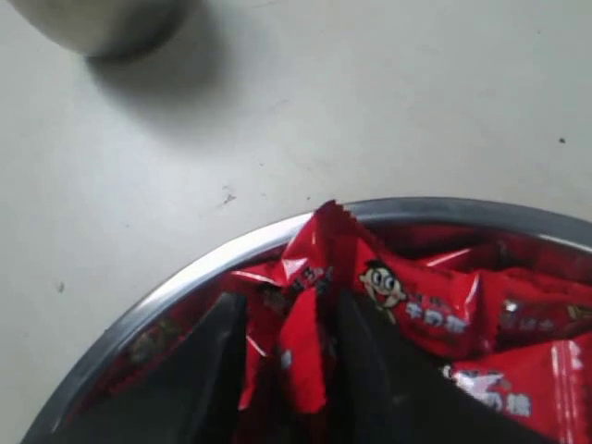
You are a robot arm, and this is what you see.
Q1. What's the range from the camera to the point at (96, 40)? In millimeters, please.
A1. 205 millimeters.

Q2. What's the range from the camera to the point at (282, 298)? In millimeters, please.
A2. 118 millimeters.

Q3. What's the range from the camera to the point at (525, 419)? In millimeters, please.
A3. 100 millimeters.

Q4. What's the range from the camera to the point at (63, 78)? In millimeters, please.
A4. 233 millimeters.

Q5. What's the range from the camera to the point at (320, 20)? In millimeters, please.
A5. 207 millimeters.

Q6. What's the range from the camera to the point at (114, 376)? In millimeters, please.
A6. 132 millimeters.

